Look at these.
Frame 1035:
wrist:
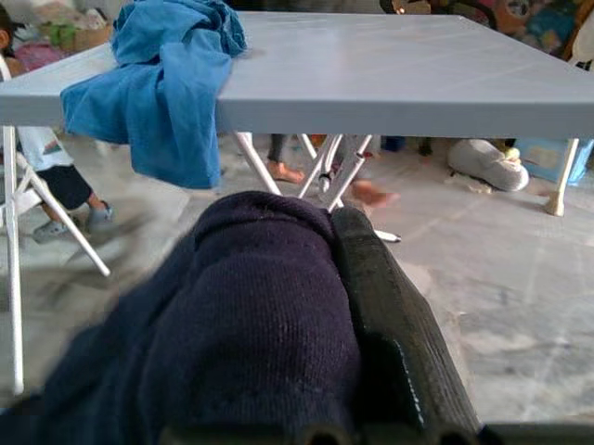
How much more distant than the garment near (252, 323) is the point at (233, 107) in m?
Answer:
0.356
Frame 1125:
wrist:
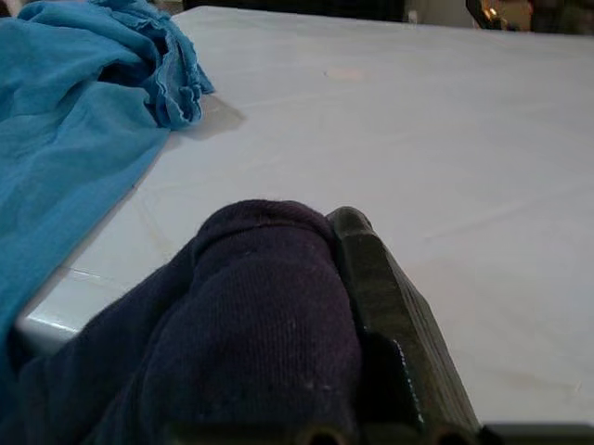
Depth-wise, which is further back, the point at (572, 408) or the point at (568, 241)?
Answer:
point at (568, 241)
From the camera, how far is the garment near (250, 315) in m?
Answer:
0.057
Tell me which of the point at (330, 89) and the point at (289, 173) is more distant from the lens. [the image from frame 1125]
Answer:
point at (330, 89)
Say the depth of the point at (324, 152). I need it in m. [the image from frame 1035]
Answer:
1.020
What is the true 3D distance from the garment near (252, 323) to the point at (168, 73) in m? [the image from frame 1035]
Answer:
0.386
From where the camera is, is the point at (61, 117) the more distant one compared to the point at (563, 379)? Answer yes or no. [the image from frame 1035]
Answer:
no
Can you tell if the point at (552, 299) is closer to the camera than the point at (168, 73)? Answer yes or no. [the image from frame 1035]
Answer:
no
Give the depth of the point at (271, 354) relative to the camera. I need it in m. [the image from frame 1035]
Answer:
0.055
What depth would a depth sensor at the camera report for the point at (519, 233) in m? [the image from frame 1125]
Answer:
0.218
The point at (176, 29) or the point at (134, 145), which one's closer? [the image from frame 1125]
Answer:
point at (134, 145)
